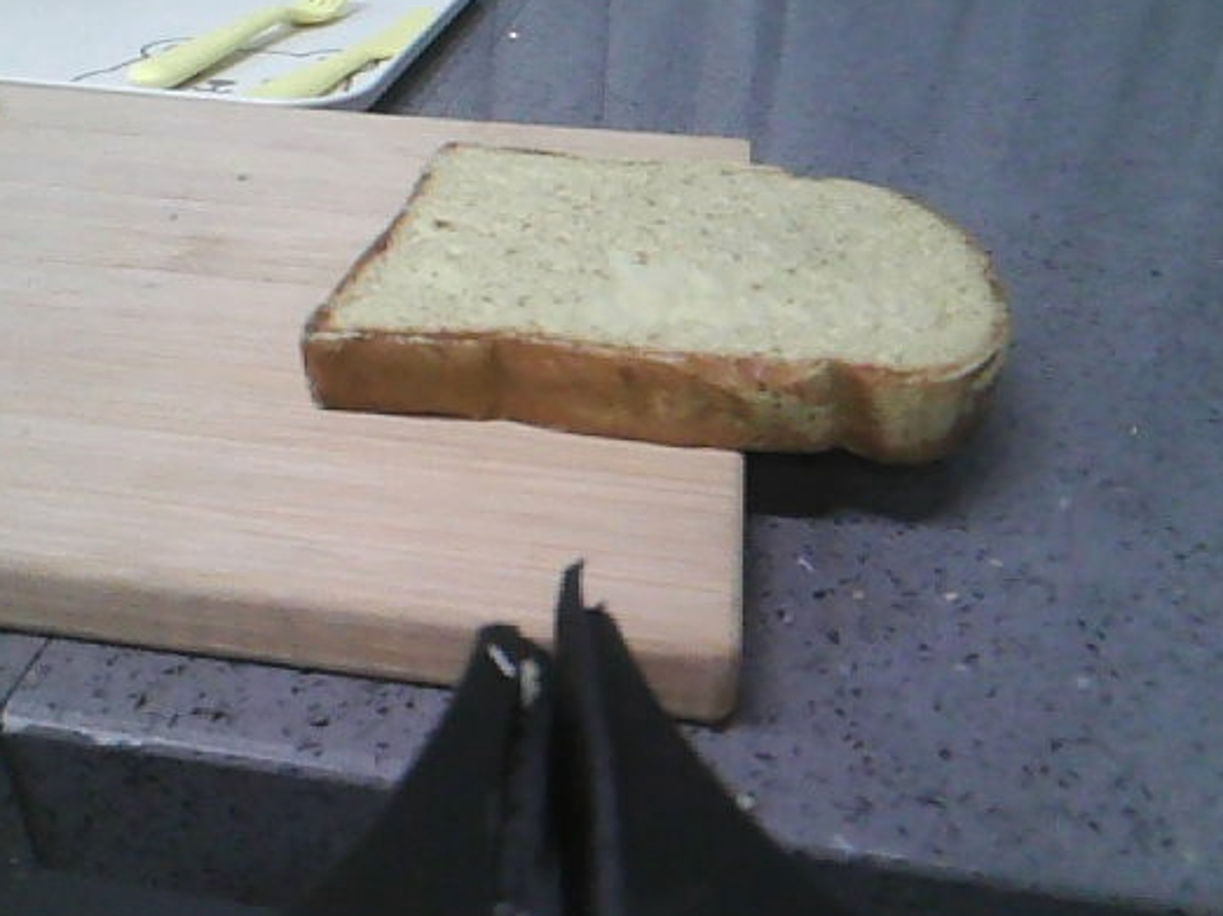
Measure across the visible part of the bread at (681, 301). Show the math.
Real size ≈ 14.1 cm
Endpoints: (348, 276), (1009, 327)
Apparent size = √((1009 - 348)² + (327 - 276)²) = 663 px
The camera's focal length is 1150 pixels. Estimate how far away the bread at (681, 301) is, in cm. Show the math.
Distance = focal length · real size / apparent size = 1150 · 14.1 / 663 = 24.5 cm
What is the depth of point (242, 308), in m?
0.279
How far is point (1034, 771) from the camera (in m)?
0.185
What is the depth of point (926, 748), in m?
0.188
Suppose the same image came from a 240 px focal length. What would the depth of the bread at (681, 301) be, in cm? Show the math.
Distance = focal length · real size / apparent size = 240 · 14.1 / 663 = 5.1 cm
